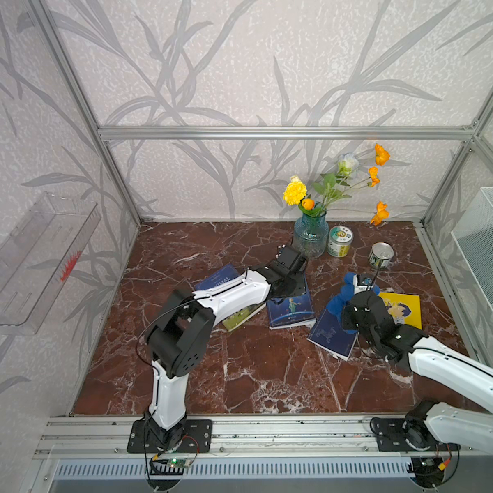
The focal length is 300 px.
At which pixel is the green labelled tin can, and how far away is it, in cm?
(340, 237), 106.9 cm
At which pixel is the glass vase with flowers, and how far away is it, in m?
(310, 235), 1.033 m
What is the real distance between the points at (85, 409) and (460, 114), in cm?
137.5
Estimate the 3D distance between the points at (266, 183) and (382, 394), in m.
0.786
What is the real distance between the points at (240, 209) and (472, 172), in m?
0.832
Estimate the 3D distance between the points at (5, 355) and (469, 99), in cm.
137.7
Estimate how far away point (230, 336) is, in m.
0.924
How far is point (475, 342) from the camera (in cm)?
95.5
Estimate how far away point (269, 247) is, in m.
1.161
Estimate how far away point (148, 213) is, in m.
1.245
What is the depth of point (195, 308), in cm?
53.2
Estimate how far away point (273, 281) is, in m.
0.659
